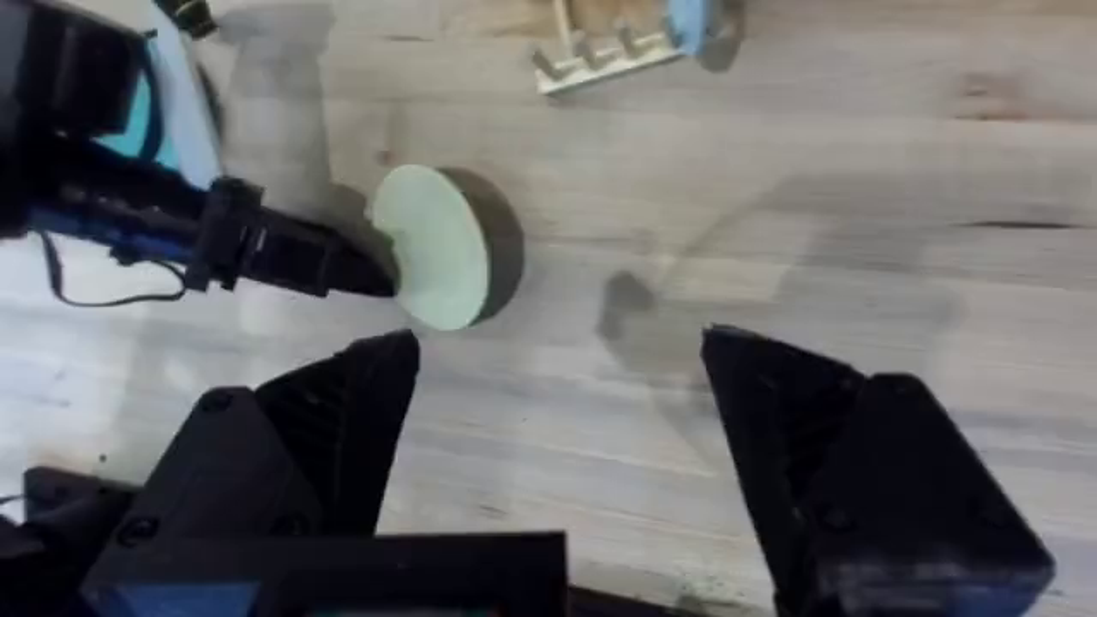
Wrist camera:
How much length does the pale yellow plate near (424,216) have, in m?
close to 0.119 metres

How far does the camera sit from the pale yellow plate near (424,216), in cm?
Close to 43.7 centimetres.

